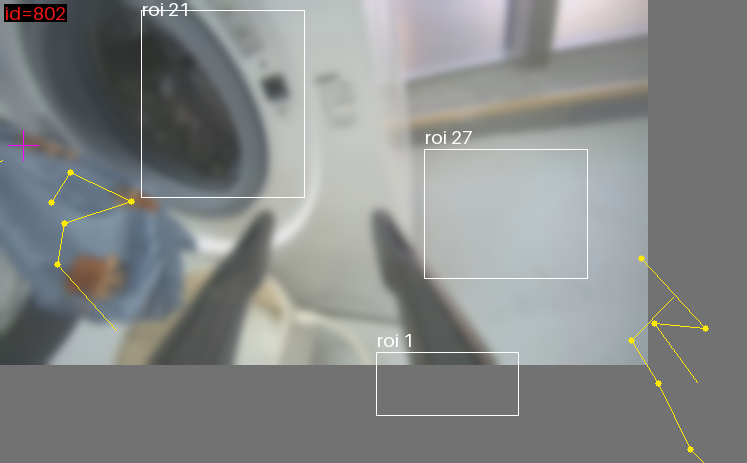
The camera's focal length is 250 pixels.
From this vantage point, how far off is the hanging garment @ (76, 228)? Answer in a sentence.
It's 21.0 centimetres away.

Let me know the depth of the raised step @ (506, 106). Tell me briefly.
78.7 centimetres, roughly.

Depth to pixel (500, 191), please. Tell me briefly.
66.0 centimetres from the camera.

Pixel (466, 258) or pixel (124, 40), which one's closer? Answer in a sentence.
Pixel (124, 40) is closer.

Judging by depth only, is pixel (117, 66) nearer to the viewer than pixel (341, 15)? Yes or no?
no

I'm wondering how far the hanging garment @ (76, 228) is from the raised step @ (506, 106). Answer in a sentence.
It comes to 103.5 centimetres.

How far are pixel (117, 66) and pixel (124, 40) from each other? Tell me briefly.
approx 5.8 centimetres

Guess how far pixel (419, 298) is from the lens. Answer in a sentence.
The depth is 6.8 centimetres.

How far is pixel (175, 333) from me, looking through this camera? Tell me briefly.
Close to 5.7 centimetres.

